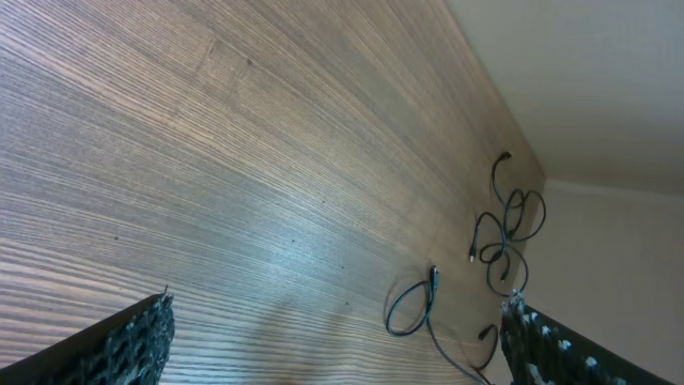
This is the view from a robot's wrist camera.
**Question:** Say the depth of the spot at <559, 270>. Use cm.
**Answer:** 87.7 cm.

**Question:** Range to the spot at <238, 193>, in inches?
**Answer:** 14.1 in.

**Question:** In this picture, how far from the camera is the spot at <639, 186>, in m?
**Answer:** 0.818 m.

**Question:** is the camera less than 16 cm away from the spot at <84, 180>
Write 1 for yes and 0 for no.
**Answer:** 0

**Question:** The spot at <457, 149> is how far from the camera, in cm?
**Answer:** 63.2 cm.

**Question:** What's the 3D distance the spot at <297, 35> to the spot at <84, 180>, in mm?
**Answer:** 245 mm.

